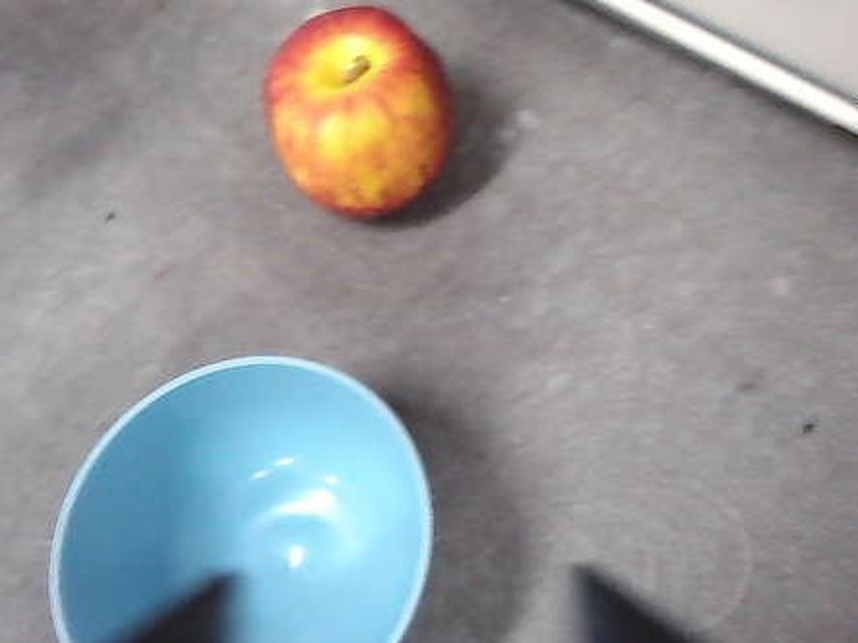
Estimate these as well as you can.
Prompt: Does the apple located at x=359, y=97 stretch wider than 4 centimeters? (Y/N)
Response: Y

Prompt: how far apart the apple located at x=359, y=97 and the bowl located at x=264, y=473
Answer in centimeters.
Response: 14.0 centimeters

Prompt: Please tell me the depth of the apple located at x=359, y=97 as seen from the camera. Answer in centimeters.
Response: 31.3 centimeters

